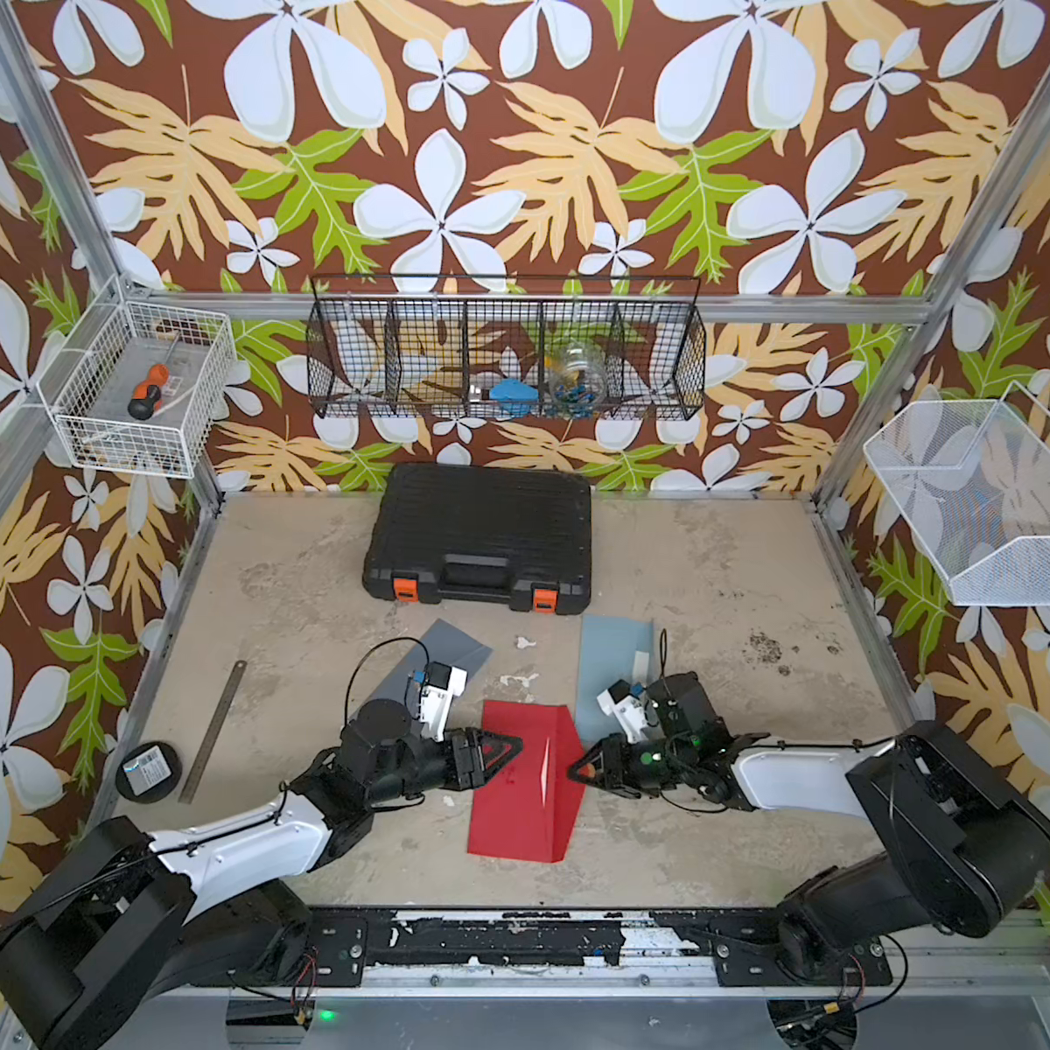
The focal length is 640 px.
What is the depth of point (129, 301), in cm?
92.0
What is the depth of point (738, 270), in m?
0.928
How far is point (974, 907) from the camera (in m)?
0.435
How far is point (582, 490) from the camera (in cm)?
114.5
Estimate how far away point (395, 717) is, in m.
0.670
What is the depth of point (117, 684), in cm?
97.0
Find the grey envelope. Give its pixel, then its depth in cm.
(445, 645), 103.2 cm
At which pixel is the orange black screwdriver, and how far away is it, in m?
(146, 397), 0.812 m
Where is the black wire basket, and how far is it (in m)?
(410, 346), 0.998 m
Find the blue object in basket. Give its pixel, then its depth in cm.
(515, 395), 96.5 cm
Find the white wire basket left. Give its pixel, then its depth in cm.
(139, 387), 81.9 cm
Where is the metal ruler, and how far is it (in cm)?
(216, 724), 94.1 cm
